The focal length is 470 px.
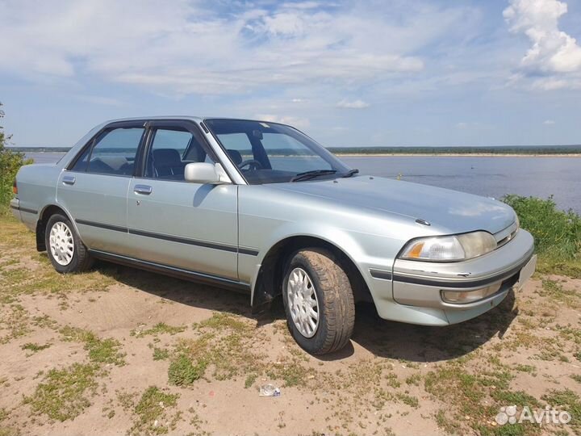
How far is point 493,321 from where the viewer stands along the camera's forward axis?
3.86 meters

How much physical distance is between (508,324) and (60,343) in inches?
139

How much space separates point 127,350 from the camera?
11.3 ft

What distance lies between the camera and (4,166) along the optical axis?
1359 cm

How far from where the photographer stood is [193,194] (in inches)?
150

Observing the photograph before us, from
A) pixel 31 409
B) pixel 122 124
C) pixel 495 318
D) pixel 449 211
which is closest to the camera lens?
pixel 31 409

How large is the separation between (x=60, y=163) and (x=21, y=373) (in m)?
2.70

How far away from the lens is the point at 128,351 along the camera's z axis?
11.2ft

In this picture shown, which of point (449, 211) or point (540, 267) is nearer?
point (449, 211)

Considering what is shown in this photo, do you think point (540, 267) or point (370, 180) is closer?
point (370, 180)

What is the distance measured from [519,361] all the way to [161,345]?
8.41 feet

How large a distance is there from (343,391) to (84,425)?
4.93ft

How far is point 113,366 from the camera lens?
319 centimetres

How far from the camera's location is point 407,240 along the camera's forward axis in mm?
2875

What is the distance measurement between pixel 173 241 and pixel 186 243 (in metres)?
0.15

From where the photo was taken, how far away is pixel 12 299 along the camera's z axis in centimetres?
445

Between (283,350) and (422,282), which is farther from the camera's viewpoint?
(283,350)

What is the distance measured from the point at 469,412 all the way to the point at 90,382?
2.32 meters

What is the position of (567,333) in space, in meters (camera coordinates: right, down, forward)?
(2.16, 0.90, 3.65)

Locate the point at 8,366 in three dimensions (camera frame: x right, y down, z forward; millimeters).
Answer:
(-1927, 1012, 3197)

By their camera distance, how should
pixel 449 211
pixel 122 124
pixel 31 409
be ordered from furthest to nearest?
pixel 122 124 > pixel 449 211 > pixel 31 409

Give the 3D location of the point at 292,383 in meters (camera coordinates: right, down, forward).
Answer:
(0.01, 1.05, 2.98)

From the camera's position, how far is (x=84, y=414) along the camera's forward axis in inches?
106
